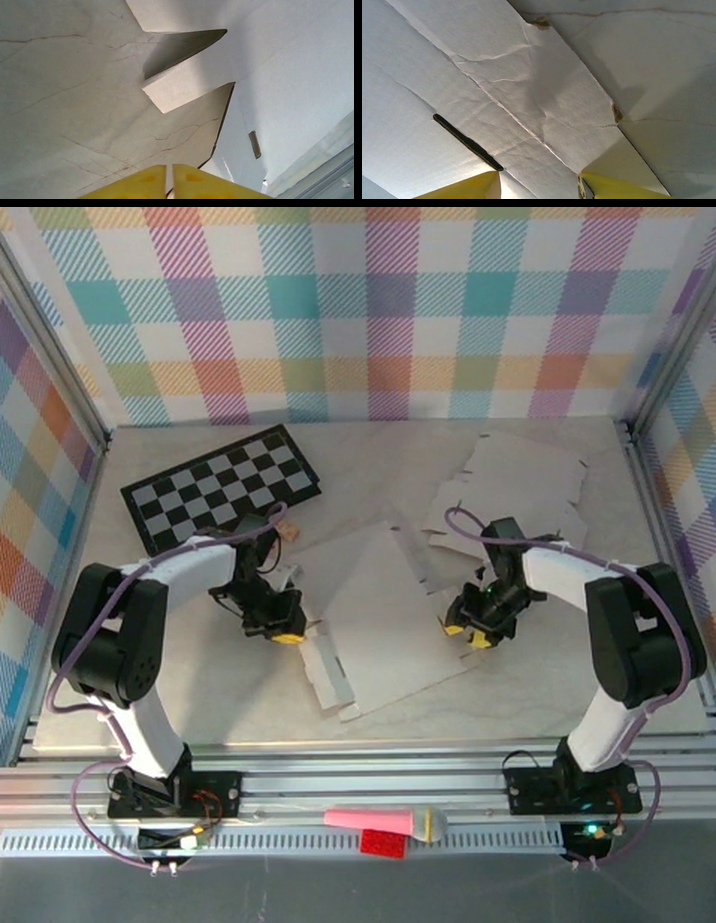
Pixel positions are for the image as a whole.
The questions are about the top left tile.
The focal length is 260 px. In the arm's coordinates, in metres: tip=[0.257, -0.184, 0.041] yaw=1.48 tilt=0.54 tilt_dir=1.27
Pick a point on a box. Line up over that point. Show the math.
Box: pixel (291, 18)
Where the gripper would land: (139, 135)
Gap right in the image ≈ 0.078 m
Gap up in the image ≈ 0.038 m
Image right, in the arm's axes = (cos(yaw), sin(yaw)) = (cos(1.48), sin(1.48)) = (0.091, 0.996)
Image up, in the arm's axes = (-sin(yaw), cos(yaw)) = (-0.996, 0.091)
Move = gap right * image right + gap up * image up = 0.078 * (0.091, 0.996) + 0.038 * (-0.996, 0.091) = (-0.031, 0.081) m
Goal = tip + move = (0.257, -0.184) + (-0.031, 0.081) = (0.226, -0.103) m
Length of the move = sqrt((-0.031)^2 + 0.081^2) = 0.087 m
Lined up to begin with (within 0.02 m)? 0.087 >= 0.02, so no
